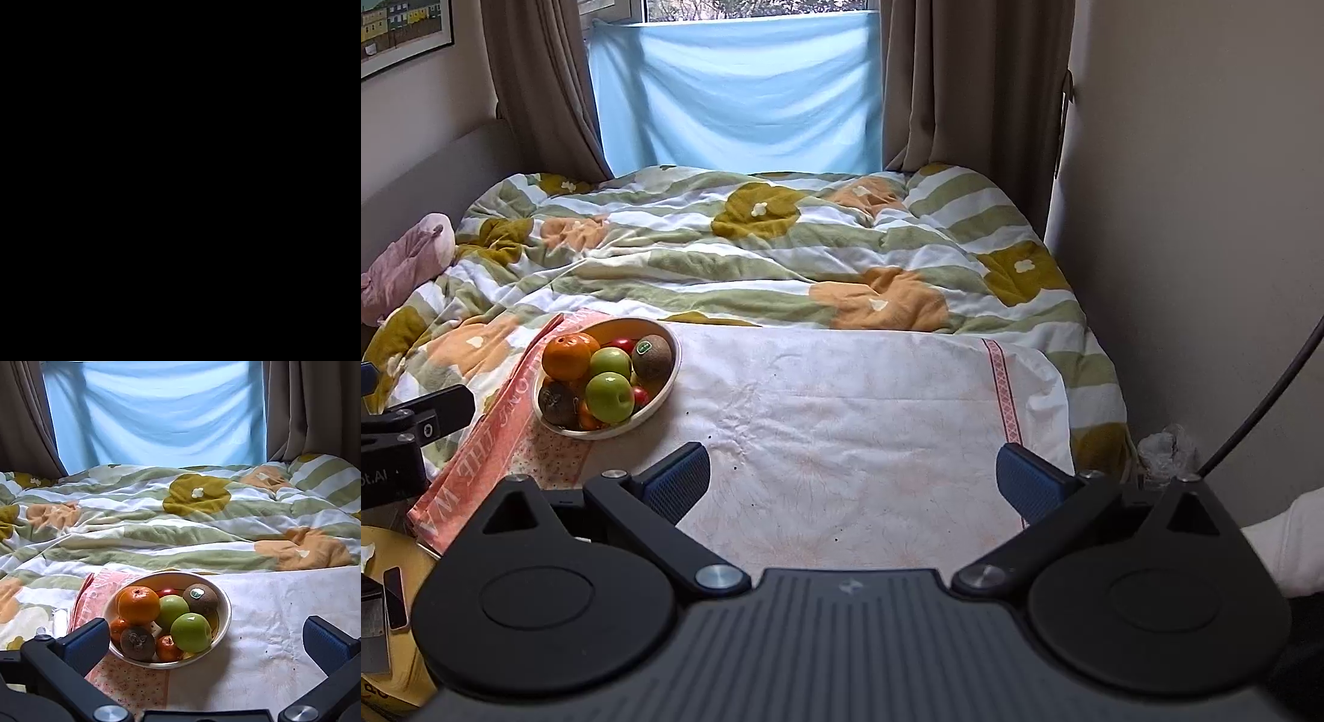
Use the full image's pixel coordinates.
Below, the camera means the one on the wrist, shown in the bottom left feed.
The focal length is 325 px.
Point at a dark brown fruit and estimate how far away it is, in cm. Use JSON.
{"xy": [137, 642], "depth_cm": 40.0}
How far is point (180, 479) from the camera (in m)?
1.29
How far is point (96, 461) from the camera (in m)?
1.73
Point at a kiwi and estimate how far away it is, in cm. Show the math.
Location: (200, 599)
Edges: (193, 584), (209, 614)
Apparent span = √((209 − 193)² + (614 − 584)²) = 34 px
Physical span ≈ 5.3 cm
Distance = focal length × physical span ÷ apparent span = 325 × 5.3 ÷ 34 = 50.7 cm
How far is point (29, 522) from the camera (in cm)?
111.0
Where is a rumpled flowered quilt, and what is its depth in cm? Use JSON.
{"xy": [168, 516], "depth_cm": 115.2}
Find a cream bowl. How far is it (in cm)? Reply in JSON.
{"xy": [223, 625], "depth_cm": 45.6}
